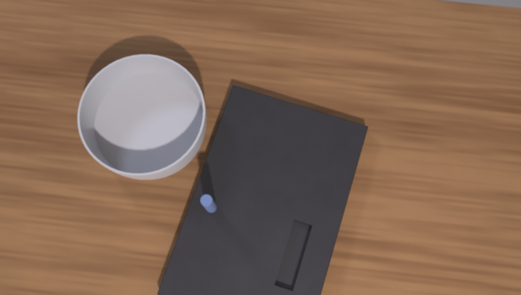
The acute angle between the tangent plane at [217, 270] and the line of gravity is 90 deg.
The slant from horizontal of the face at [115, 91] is 1 deg.
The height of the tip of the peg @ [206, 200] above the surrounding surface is 29 mm.
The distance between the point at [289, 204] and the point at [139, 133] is 104 mm.
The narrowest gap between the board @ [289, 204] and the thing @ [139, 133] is 6 mm.
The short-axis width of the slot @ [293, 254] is 11 mm.
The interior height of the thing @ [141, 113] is 22 mm.
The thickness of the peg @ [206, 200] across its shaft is 6 mm.
